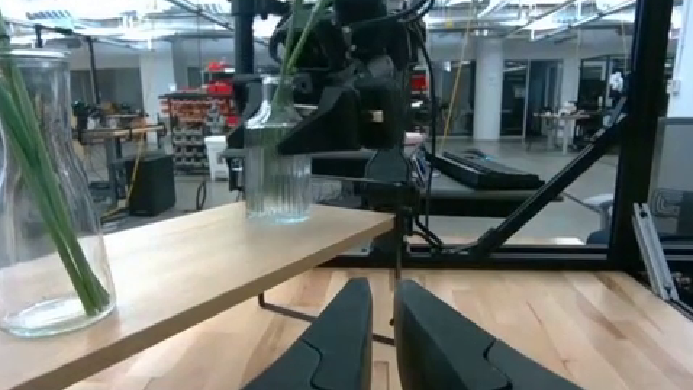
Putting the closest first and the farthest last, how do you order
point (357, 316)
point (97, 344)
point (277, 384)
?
point (277, 384)
point (357, 316)
point (97, 344)

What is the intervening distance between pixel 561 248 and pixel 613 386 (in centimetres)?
38.4

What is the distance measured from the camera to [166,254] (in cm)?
37.6

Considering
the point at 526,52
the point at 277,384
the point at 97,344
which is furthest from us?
the point at 526,52

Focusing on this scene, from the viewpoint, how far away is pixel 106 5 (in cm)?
411.4

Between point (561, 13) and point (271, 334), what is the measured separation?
13.461 ft

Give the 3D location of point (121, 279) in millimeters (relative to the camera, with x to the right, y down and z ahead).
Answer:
(-160, 60, 327)

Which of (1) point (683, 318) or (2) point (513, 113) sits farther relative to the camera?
(2) point (513, 113)

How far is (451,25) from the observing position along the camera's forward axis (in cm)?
391.4

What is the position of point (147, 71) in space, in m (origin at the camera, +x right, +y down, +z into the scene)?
(-1.790, -1.102, 4.227)

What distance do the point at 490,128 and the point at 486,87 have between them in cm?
33.5

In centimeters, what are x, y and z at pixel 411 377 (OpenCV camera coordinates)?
(1.2, 3.3, 8.4)

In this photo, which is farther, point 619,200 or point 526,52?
point 526,52

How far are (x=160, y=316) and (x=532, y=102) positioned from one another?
163.35 inches

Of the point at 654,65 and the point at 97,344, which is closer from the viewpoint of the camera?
the point at 97,344

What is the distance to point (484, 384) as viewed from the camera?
0.196ft

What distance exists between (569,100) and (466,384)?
4383 millimetres

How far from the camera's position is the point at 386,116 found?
0.410 meters

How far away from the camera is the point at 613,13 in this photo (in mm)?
3835

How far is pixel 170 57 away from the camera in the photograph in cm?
421.9

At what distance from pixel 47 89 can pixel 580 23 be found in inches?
170.66

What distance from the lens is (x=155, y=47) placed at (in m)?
4.201

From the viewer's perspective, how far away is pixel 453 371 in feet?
0.208
